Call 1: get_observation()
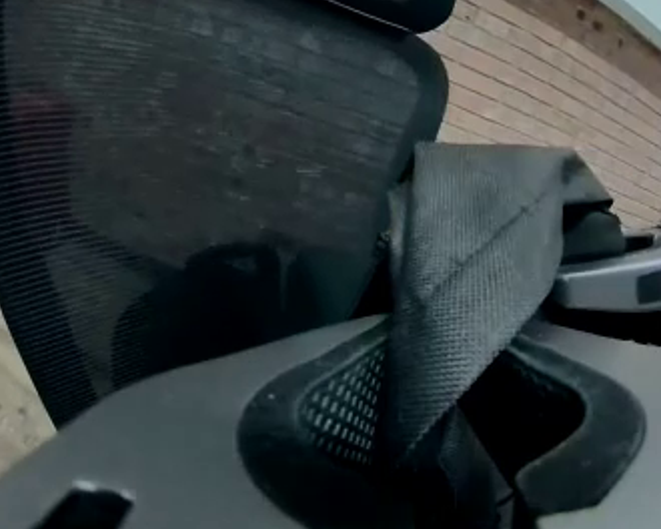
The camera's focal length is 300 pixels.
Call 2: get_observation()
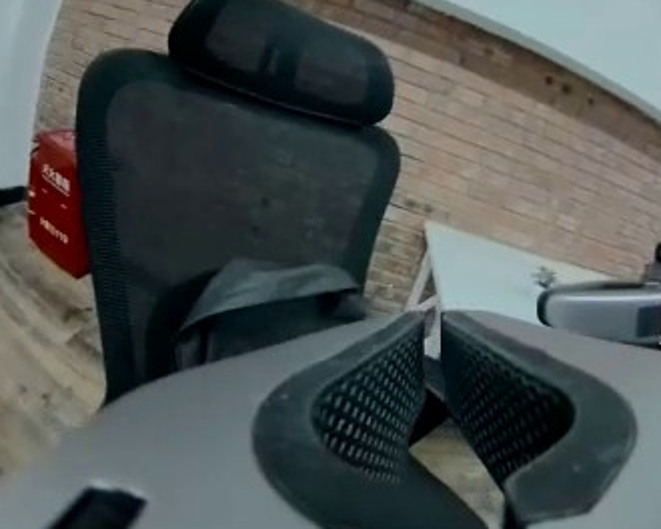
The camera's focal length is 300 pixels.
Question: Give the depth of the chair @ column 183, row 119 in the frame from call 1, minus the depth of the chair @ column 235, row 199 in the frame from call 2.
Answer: -8.9 inches

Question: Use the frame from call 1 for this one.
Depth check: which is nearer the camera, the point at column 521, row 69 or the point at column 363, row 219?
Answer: the point at column 363, row 219

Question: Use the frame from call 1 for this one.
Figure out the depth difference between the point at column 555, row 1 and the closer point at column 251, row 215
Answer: 6.6 inches

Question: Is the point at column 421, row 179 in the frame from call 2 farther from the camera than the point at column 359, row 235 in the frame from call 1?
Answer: yes

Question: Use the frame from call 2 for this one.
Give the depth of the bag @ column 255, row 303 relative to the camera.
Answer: 12.7 inches

